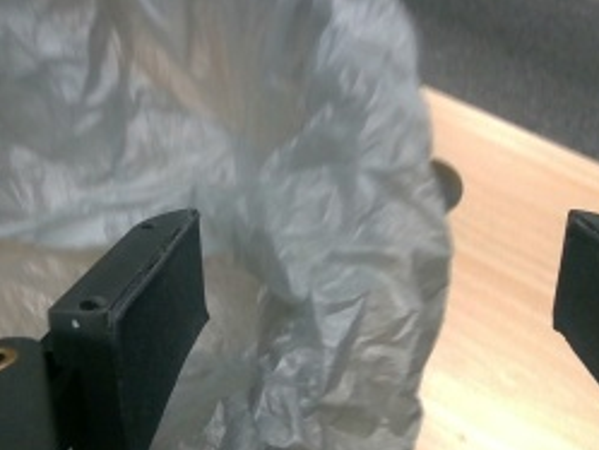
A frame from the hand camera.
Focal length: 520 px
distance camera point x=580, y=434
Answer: Maybe 30.3 centimeters.
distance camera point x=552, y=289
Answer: Maybe 34.2 centimeters.
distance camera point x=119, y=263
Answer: Maybe 8.0 centimeters.
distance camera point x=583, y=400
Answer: Maybe 31.1 centimeters.
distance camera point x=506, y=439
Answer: Maybe 30.5 centimeters.
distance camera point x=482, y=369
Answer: Maybe 32.3 centimeters.
